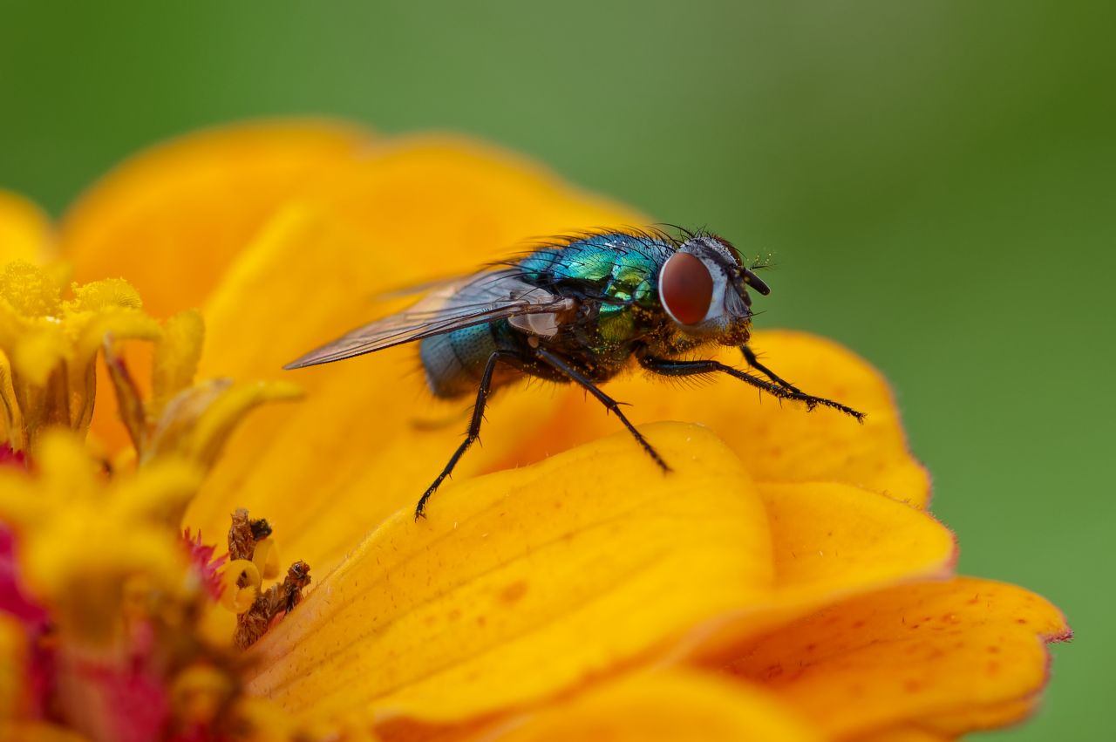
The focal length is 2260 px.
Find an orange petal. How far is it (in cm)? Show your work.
Location: (526, 585)
Opposite edges: (249, 683), (758, 500)
Size in pixels = sqrt((758 - 249)**2 + (683 - 500)**2) = 541 px
Physical size ~ 1.0 cm
Depth = focal length * physical size / size in pixels = 2260 * 1.0 / 541 = 4.2 cm
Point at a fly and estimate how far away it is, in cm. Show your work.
Location: (581, 323)
Opposite edges: (290, 364), (768, 292)
Size in pixels = sqrt((768 - 290)**2 + (364 - 292)**2) = 483 px
Physical size ~ 1.1 cm
Depth = focal length * physical size / size in pixels = 2260 * 1.1 / 483 = 5.1 cm
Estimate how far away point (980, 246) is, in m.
0.066
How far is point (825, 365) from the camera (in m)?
0.051
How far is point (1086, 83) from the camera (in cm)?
6.5
